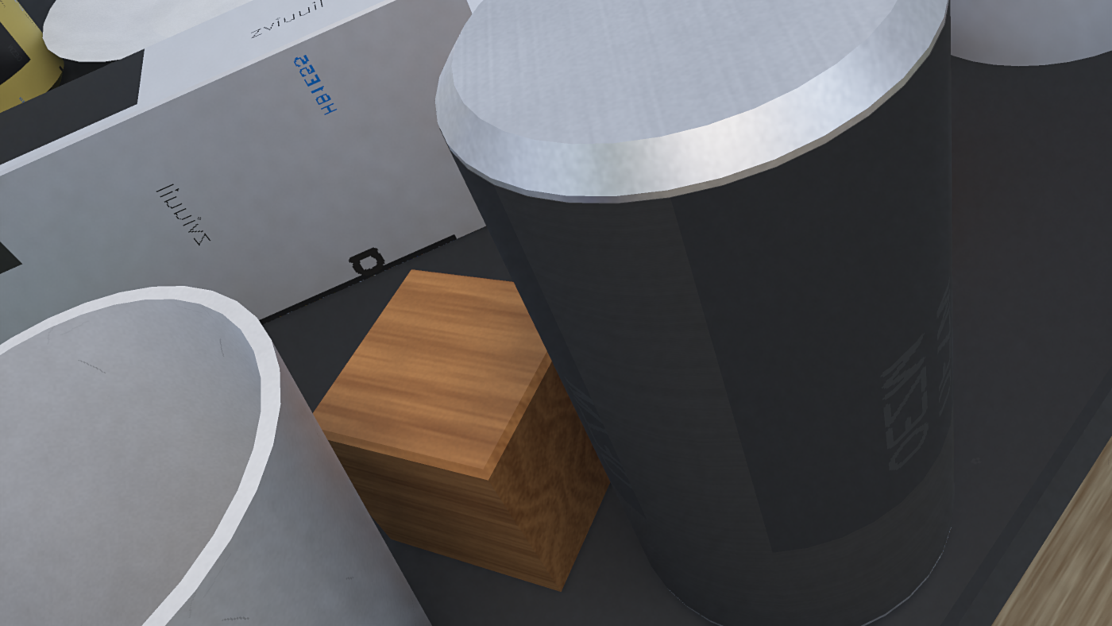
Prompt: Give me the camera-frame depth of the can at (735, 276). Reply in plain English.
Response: The can at (735, 276) sits 10.6cm from the camera.

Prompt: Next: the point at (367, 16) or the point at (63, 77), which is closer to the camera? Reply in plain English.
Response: Out of the point at (367, 16) and the point at (63, 77), closest to the camera is the point at (367, 16).

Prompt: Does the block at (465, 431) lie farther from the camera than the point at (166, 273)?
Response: No

